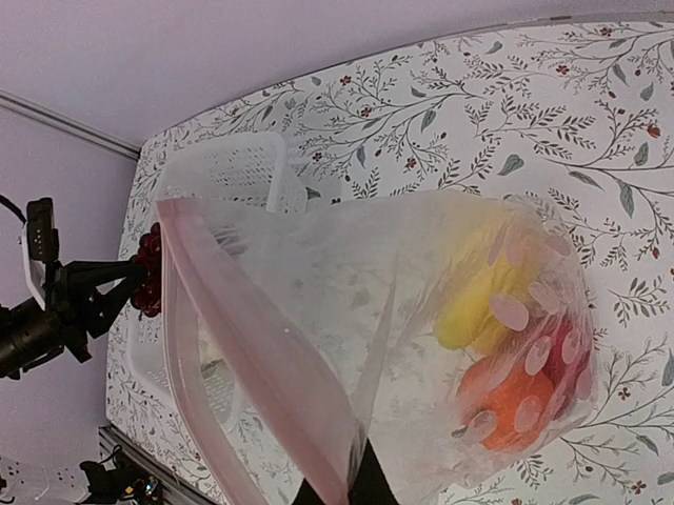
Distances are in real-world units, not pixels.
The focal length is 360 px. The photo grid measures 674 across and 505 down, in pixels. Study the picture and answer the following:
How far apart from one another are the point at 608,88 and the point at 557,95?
0.063m

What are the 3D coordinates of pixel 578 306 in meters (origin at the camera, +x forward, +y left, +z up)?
(0.267, -0.213, -0.050)

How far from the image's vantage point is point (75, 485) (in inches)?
16.70

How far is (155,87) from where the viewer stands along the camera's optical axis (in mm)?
580

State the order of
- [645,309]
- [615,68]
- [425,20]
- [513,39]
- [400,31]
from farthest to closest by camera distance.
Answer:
[400,31] → [425,20] → [513,39] → [615,68] → [645,309]

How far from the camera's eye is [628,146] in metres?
0.275

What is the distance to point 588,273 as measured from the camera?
284 mm

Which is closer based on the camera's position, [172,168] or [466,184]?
[466,184]

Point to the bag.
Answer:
[349, 263]

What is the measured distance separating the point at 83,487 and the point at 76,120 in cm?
80.1

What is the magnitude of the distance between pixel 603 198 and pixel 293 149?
40.7cm

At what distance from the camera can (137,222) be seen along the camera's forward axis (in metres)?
0.726

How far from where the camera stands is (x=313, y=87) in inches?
20.24

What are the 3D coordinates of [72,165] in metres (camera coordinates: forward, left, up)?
(0.692, 0.650, 0.208)

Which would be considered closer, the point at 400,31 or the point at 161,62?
the point at 400,31

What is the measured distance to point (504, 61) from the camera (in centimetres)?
36.3

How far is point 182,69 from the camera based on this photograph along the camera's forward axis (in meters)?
0.532

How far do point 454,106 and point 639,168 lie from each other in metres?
0.224
